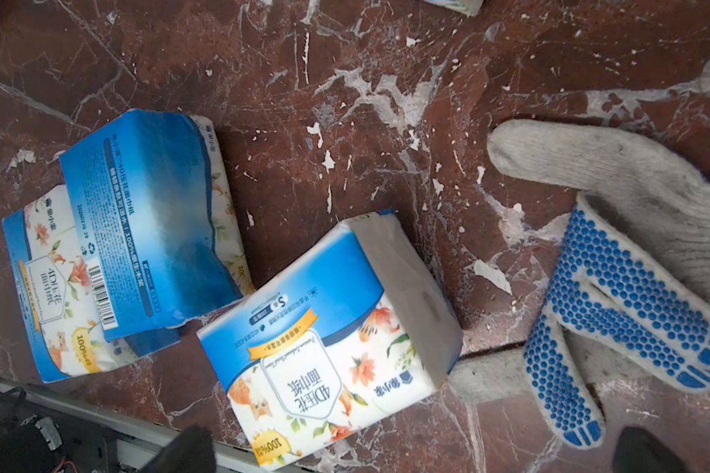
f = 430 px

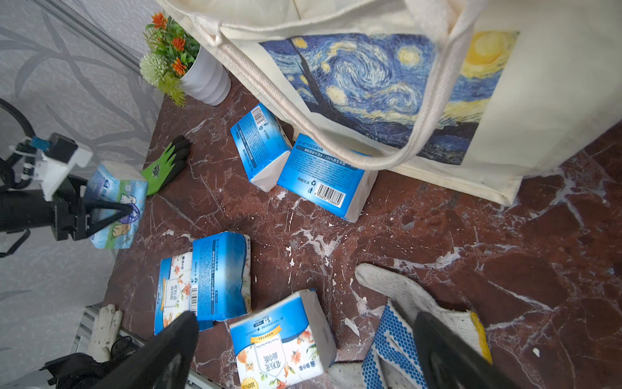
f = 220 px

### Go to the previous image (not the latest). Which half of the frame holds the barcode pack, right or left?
left

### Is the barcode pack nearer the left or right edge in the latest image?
left

